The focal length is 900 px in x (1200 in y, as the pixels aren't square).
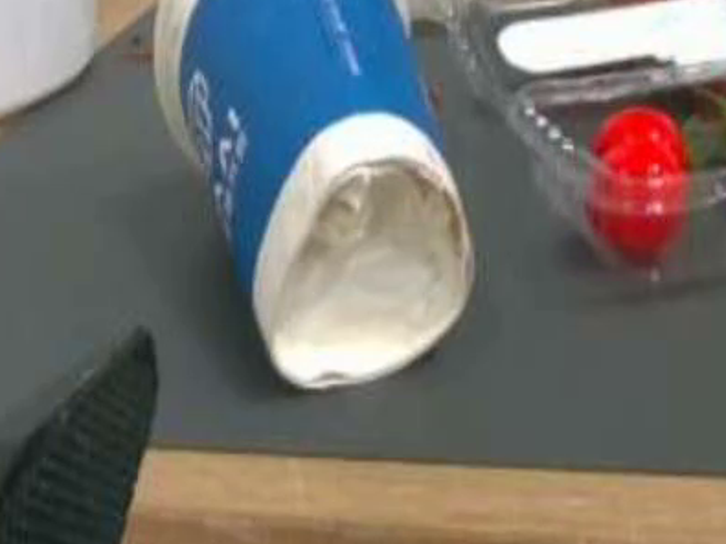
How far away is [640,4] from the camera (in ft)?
1.409

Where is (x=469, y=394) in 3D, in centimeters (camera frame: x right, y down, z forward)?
(2.9, 2.5, 24.4)

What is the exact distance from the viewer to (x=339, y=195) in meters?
0.227

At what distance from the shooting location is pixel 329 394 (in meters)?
0.247

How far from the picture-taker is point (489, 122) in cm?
40.0

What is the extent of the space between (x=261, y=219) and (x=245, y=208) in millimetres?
11

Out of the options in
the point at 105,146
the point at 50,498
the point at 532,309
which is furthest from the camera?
the point at 105,146

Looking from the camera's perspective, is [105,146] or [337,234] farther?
[105,146]

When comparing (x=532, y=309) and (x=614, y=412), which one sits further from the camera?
(x=532, y=309)

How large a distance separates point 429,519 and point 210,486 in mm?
53

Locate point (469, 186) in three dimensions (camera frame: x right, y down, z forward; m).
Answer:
(0.042, -0.025, 0.349)

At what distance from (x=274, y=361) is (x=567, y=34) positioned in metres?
0.231

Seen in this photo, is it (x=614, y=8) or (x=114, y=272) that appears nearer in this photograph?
(x=114, y=272)

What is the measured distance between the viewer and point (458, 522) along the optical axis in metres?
0.206

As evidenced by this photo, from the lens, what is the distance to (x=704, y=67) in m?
0.358

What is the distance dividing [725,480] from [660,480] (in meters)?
0.015

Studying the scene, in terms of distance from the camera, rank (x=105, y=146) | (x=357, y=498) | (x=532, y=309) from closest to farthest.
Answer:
(x=357, y=498) → (x=532, y=309) → (x=105, y=146)

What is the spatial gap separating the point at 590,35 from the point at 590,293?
155mm

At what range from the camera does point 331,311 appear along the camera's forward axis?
0.242m

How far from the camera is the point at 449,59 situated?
47.3 centimetres

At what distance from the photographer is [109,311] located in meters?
0.286

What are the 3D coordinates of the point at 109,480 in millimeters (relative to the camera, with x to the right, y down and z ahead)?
(-29, 18, 110)

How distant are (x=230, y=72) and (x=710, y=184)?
5.66 inches
